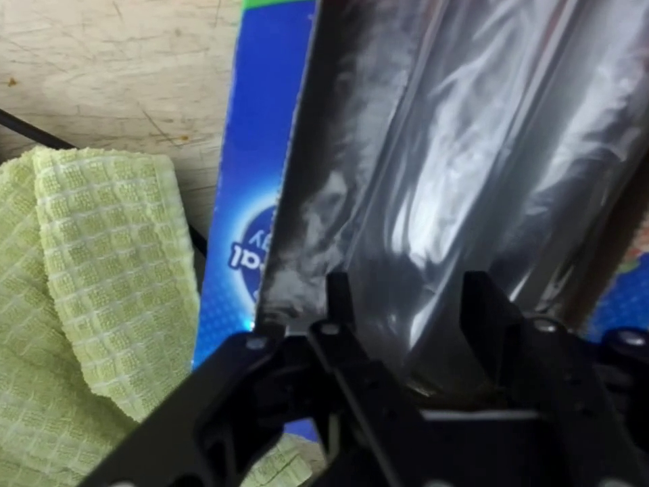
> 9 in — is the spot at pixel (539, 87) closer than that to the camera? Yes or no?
Yes
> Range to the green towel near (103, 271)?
8.3 in
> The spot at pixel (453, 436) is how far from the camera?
3.5 in
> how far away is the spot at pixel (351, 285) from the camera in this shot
6.5 in
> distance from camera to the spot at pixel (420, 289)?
6.3 in
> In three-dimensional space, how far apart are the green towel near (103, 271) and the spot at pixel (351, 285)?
4.5 in
